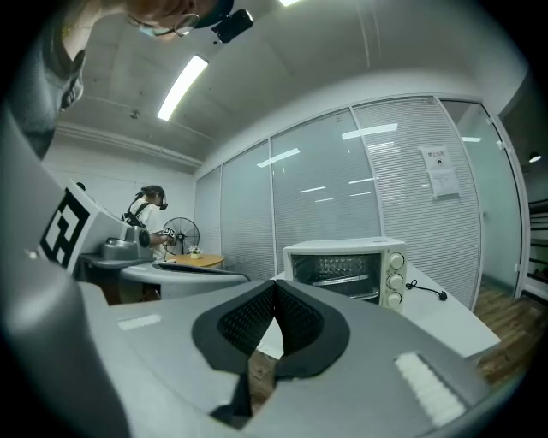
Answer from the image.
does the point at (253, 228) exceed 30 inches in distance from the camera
Yes

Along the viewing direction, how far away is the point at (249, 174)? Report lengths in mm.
Roughly 1793 millimetres from the viewpoint.

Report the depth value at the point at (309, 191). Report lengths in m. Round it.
Roughly 1.29 metres from the viewpoint.

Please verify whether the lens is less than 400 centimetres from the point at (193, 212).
Yes

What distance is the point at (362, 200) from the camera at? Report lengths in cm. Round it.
The camera is 100 centimetres from the point at (362, 200).

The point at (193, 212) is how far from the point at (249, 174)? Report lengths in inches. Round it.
They're about 75 inches apart.

